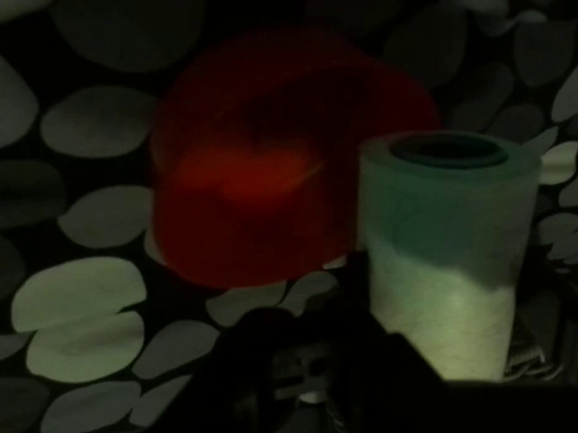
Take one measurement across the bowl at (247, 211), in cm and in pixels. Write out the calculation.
Real span ≈ 11.5 cm
Opposite edges: (185, 278), (349, 43)
Span in pixels = √((349 − 185)² + (278 − 43)²) = 287 px
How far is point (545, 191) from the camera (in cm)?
34.4
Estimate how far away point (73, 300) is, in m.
0.227
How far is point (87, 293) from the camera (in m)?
0.228
